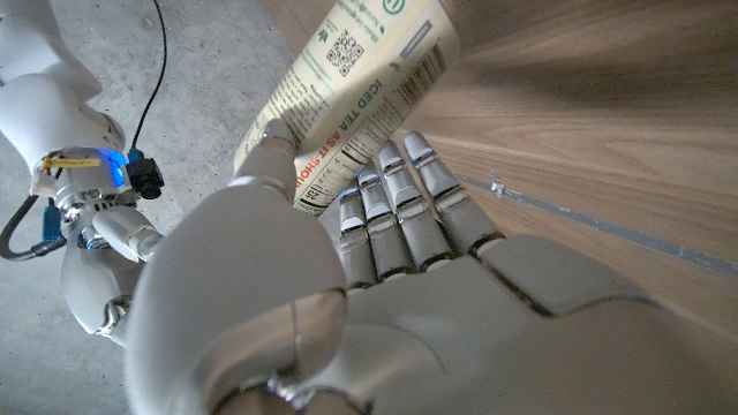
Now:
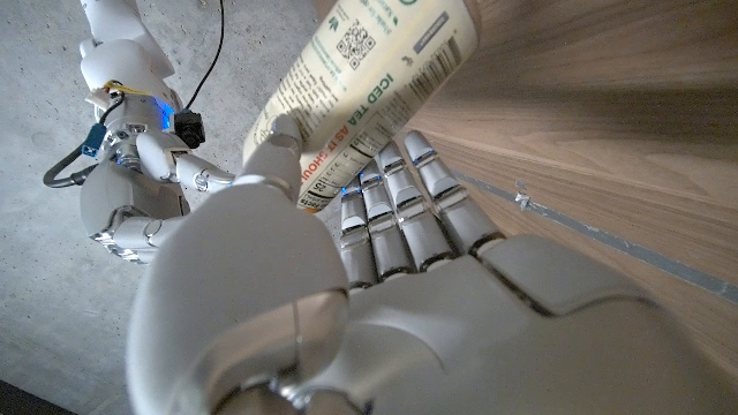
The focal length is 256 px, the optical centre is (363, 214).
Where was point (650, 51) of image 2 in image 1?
[599, 53]
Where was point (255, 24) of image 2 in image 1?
[208, 39]
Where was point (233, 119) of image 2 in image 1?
[199, 140]
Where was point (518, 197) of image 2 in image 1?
[494, 186]
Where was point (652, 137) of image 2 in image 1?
[608, 128]
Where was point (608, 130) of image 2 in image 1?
[569, 123]
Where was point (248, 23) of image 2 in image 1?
[201, 38]
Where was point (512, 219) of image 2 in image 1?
[492, 207]
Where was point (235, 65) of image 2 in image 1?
[193, 83]
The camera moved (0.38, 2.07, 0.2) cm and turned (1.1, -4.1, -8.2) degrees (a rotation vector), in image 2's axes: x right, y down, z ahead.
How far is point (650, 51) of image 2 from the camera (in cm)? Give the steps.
Same point in image 1: (599, 53)
Lens distortion: small, but non-square pixels can throw off triangulation
Estimated depth ≈ 15.5 cm
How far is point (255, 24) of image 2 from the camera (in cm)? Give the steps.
Same point in image 1: (208, 39)
Lens distortion: small, but non-square pixels can throw off triangulation
Estimated depth ≈ 73.1 cm
